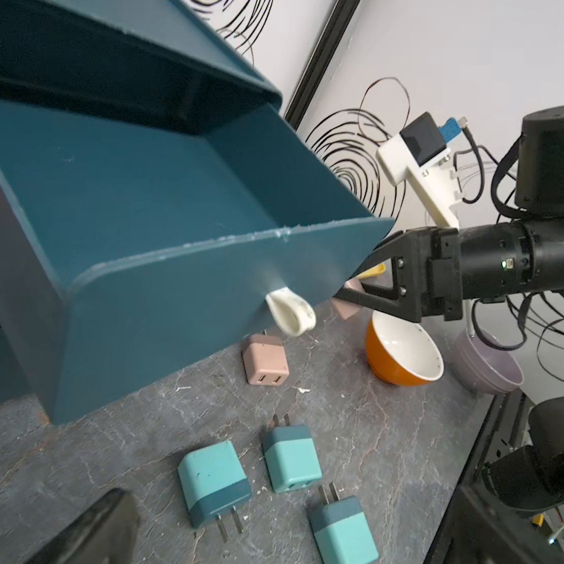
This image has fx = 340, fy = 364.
### Say the move that gets the fingers lined up with the drawer at (132,191). I need it in inches. Return JSON. Positive means right and up.
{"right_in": -3.7, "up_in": 2.2}

### Question for the scene: gripper goes 7.9 inches ahead in its facing direction — is the drawer at (132,191) still beyond it? Return JSON.
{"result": false}

